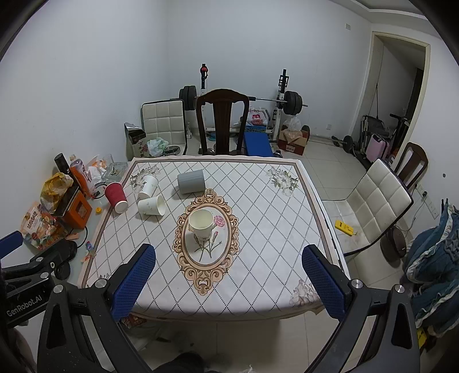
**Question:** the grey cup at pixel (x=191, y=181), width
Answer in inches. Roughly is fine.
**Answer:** 4 inches

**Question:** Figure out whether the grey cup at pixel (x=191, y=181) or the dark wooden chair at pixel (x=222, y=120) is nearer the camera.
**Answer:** the grey cup

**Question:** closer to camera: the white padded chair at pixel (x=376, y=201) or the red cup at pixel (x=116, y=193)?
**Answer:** the red cup

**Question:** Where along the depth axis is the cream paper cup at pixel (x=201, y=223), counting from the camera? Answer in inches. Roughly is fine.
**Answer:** 20 inches

